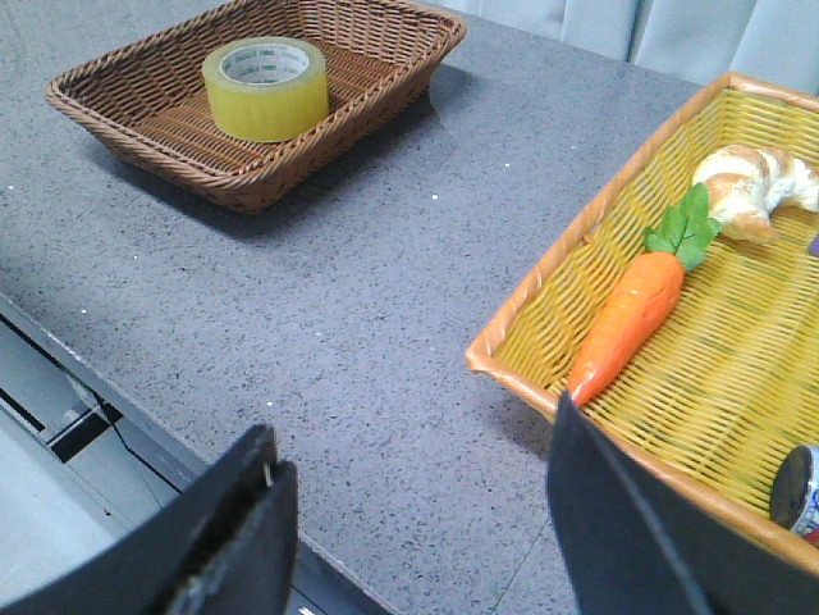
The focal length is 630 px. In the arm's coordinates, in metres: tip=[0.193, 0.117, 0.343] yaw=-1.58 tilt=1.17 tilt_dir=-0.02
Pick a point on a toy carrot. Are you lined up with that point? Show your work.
Toy carrot: at (644, 297)
Going straight down, the gripper lands: below the image
Error right in the image ≈ 0.150 m
Error up in the image ≈ 0.232 m
Image right, in the arm's axes = (cos(yaw), sin(yaw)) = (cos(-1.58), sin(-1.58)) = (-0.009, -1.000)
Image up, in the arm's axes = (-sin(yaw), cos(yaw)) = (1.000, -0.009)
Move = error right * image right + error up * image up = 0.150 * (-0.009, -1.000) + 0.232 * (1.000, -0.009) = (0.231, -0.152) m
New position = tip + move = (0.193, 0.117) + (0.231, -0.152) = (0.424, -0.035) m
Distance to move = sqrt(0.231^2 + (-0.152)^2) = 0.277 m
Lined up (within 0.02 m)? 0.277 >= 0.02, so no
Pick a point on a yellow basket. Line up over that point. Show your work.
Yellow basket: at (714, 397)
Going straight down, the gripper lands: below the image
Error right in the image ≈ 0.186 m
Error up in the image ≈ 0.179 m
Image right, in the arm's axes = (cos(yaw), sin(yaw)) = (cos(-1.58), sin(-1.58)) = (-0.009, -1.000)
Image up, in the arm's axes = (-sin(yaw), cos(yaw)) = (1.000, -0.009)
Move = error right * image right + error up * image up = 0.186 * (-0.009, -1.000) + 0.179 * (1.000, -0.009) = (0.177, -0.188) m
New position = tip + move = (0.193, 0.117) + (0.177, -0.188) = (0.370, -0.071) m
Distance to move = sqrt(0.177^2 + (-0.188)^2) = 0.258 m
Lined up already (within 0.02 m)? 0.258 >= 0.02, so no
